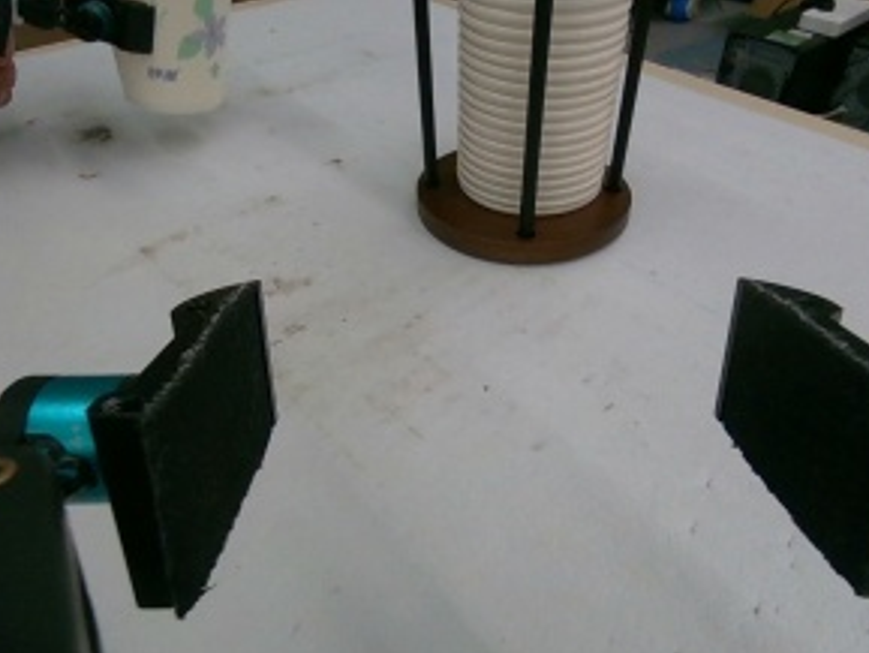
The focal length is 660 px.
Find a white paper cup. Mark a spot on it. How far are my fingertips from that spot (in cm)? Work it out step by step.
Where the fingertips would meet: pixel (495, 395), depth ~ 11.2 cm
White paper cup: pixel (172, 79), depth ~ 34.6 cm
Ahead = object depth - fingertip depth = 34.6 - 11.2 = 23.4 cm
Right of the fingertips ~ -15.3 cm
Down from the fingertips ~ -15.4 cm
Straight-line distance = sqrt(ahead**2 + right**2 + down**2) = sqrt(23.4**2 + (-15.3)**2 + (-15.4)**2) = 31.9 cm
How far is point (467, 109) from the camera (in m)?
0.29
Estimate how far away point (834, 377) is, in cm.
8.5
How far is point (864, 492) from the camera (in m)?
0.08
